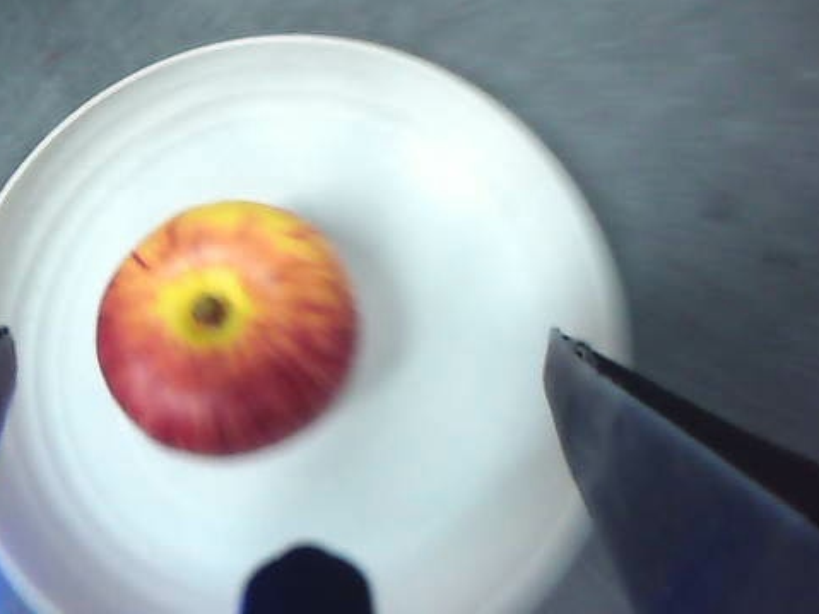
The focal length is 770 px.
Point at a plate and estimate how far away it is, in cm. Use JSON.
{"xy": [430, 478], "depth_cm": 24.0}
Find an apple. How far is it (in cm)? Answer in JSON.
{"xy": [228, 313], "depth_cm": 18.9}
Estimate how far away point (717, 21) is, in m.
0.284
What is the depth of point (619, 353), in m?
0.253
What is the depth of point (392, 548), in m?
0.232
